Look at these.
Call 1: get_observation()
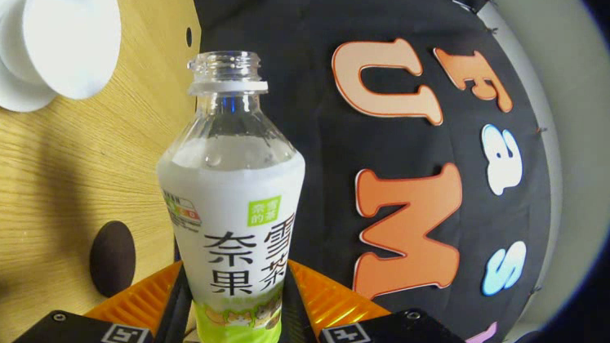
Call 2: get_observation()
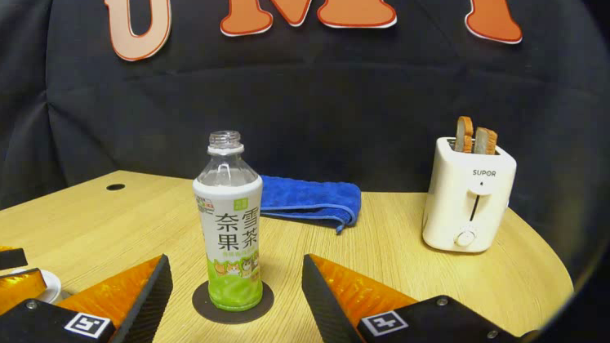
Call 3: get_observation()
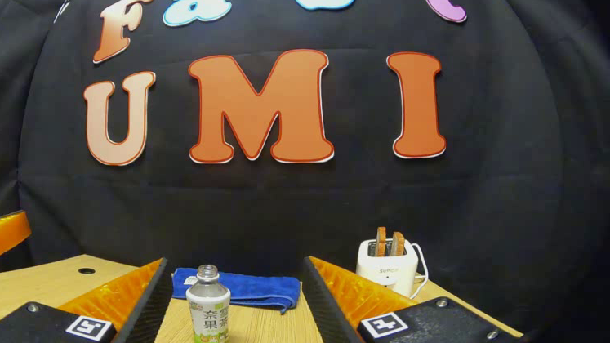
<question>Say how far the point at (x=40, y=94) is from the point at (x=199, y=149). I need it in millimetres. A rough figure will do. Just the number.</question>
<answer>692</answer>
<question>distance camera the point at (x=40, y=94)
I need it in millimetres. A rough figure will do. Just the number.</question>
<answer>528</answer>
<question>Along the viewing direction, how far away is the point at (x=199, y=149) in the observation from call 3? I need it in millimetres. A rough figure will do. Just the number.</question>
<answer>641</answer>
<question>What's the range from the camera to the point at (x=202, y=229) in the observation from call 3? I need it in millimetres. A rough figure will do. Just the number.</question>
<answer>677</answer>
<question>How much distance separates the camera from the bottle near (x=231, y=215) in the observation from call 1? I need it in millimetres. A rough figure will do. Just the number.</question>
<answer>78</answer>
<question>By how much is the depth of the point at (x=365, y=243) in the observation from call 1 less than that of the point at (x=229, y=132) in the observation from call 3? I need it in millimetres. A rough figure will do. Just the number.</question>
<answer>87</answer>
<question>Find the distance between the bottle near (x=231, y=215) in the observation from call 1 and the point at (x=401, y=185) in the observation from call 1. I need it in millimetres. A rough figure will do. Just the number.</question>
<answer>551</answer>
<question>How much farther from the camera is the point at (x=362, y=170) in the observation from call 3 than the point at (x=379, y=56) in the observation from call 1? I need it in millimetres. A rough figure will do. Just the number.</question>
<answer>120</answer>
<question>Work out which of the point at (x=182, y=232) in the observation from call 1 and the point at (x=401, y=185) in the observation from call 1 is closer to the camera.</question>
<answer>point at (x=182, y=232) in the observation from call 1</answer>
